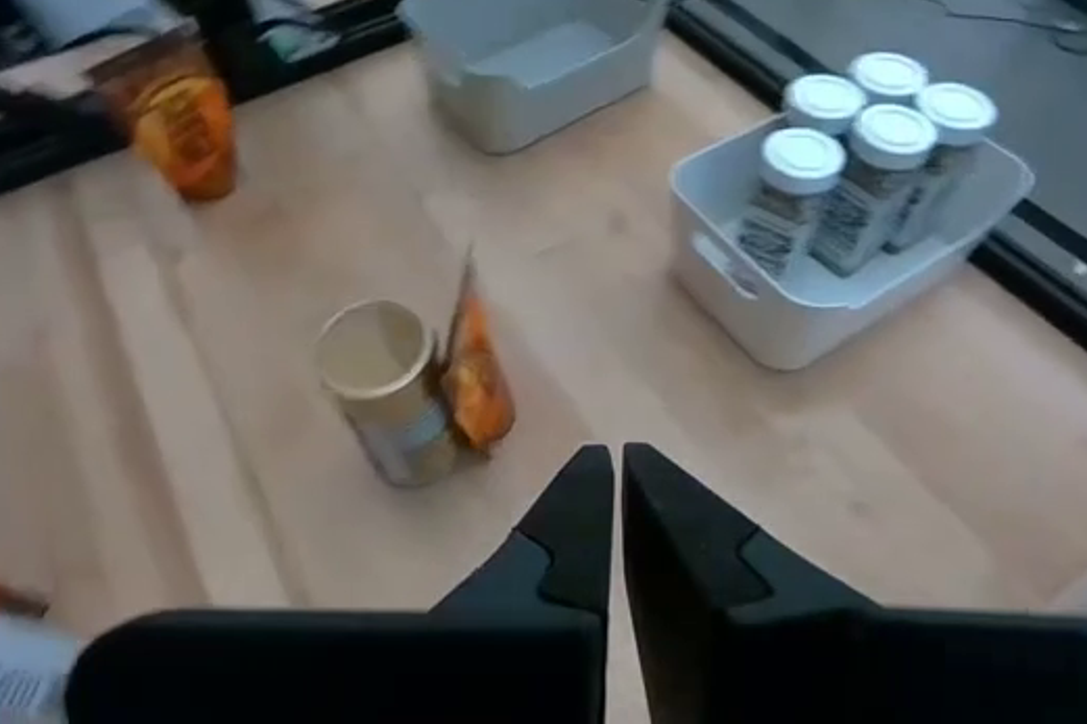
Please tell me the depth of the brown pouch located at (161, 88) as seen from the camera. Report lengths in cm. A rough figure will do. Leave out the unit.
47
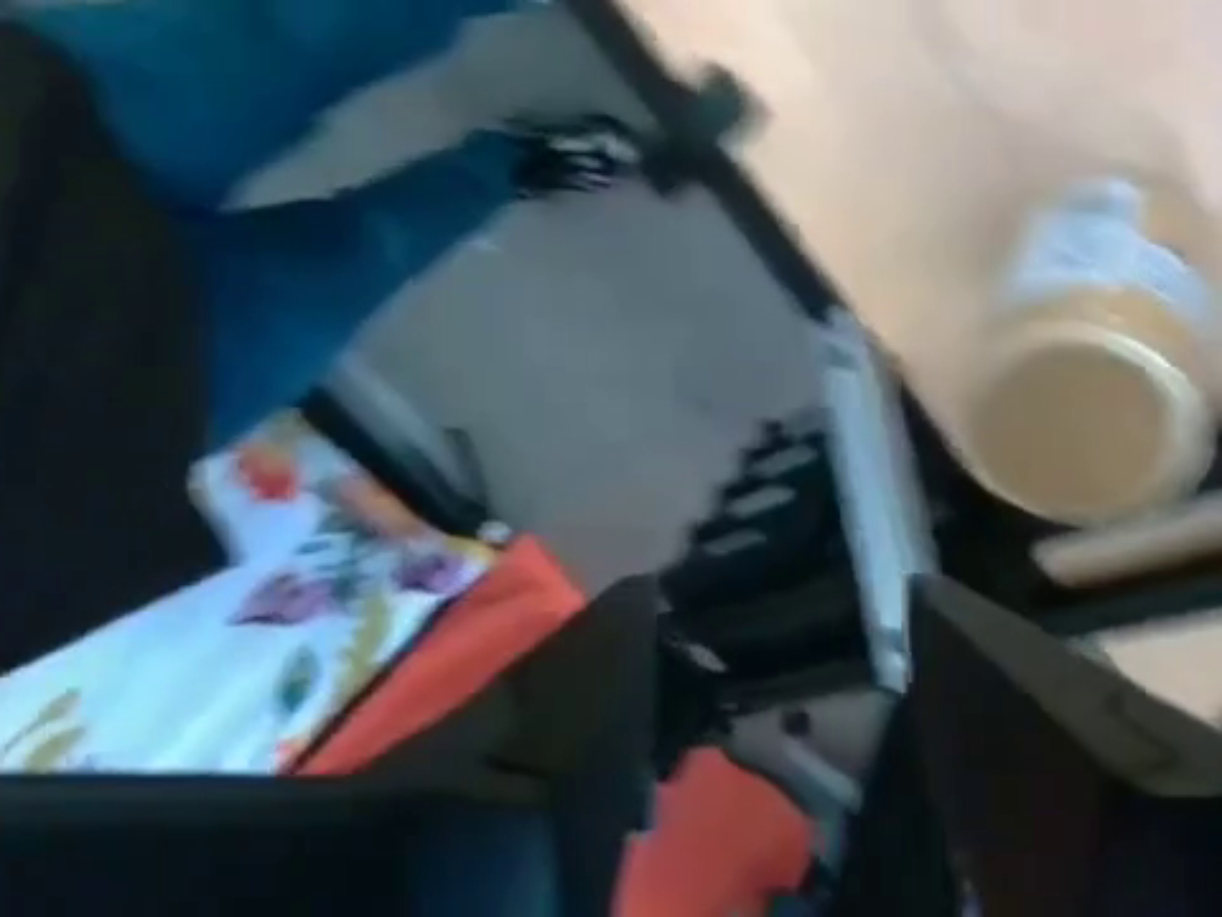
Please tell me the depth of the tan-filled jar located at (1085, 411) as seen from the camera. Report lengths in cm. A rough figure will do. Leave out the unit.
20
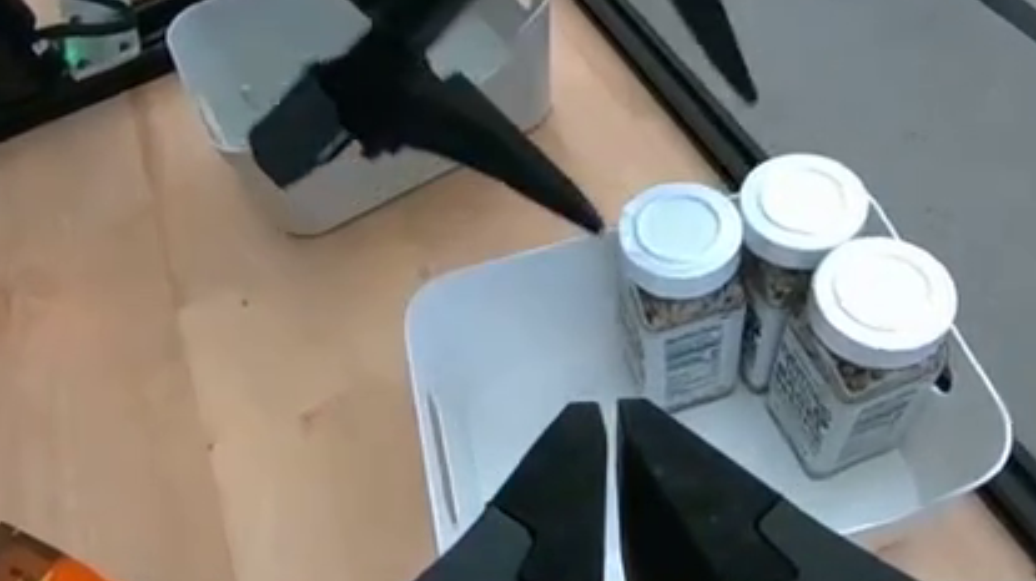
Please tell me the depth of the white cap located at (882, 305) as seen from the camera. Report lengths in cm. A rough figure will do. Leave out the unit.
26
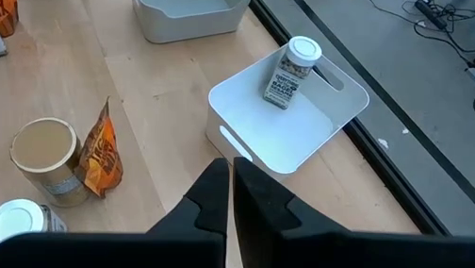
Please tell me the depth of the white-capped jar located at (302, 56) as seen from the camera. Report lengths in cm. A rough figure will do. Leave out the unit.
39
